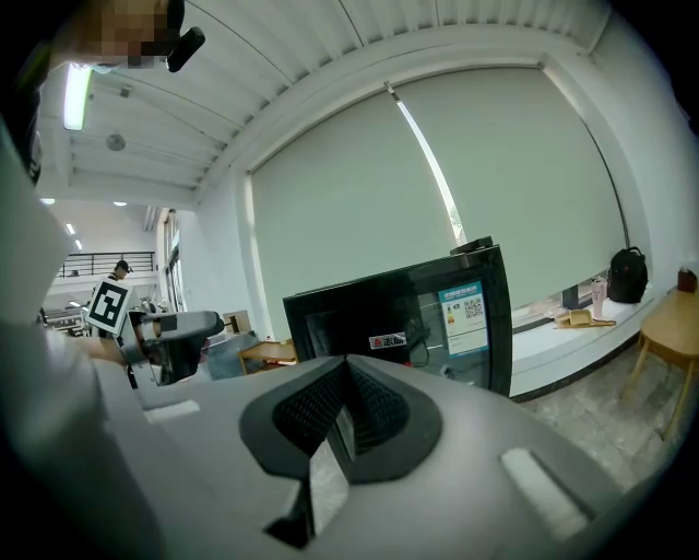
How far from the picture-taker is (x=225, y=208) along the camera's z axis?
1.51m

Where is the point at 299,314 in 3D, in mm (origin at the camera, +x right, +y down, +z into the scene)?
(-89, 73, 299)

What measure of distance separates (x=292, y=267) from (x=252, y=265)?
1.482 ft

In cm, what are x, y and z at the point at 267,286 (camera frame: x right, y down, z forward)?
(-79.4, 10.2, 154.6)

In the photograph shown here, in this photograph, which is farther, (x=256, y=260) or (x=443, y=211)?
(x=256, y=260)

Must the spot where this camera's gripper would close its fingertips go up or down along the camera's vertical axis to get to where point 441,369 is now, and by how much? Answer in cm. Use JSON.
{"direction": "down", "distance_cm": 9.9}

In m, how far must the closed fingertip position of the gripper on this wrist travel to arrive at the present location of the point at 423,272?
0.18

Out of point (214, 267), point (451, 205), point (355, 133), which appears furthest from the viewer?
point (214, 267)

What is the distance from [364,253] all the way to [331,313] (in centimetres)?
91.3

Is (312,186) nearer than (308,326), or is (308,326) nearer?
(308,326)

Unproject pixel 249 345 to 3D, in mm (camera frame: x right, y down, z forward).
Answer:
(-841, 599, 1246)

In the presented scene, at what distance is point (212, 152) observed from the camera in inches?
52.14

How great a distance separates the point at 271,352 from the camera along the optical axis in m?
1.03

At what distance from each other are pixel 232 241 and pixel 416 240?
1.68m

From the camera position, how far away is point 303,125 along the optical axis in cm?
120.2

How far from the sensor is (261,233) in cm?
153.9

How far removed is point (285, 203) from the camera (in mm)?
1393

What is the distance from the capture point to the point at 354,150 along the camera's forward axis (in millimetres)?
1108

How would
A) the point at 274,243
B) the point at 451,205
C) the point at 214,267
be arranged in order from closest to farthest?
1. the point at 451,205
2. the point at 274,243
3. the point at 214,267

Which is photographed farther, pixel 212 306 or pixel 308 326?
pixel 212 306

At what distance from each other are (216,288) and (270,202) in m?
1.19

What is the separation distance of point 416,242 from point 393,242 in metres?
0.15

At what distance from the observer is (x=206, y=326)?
168 mm

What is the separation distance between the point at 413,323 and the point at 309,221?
125.2cm

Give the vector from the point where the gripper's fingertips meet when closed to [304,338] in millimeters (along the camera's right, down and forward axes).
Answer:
(-75, 67, 194)

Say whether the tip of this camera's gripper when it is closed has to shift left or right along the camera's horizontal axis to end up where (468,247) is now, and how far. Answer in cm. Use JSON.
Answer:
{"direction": "right", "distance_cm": 18.8}

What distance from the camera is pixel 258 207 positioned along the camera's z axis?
1545 mm
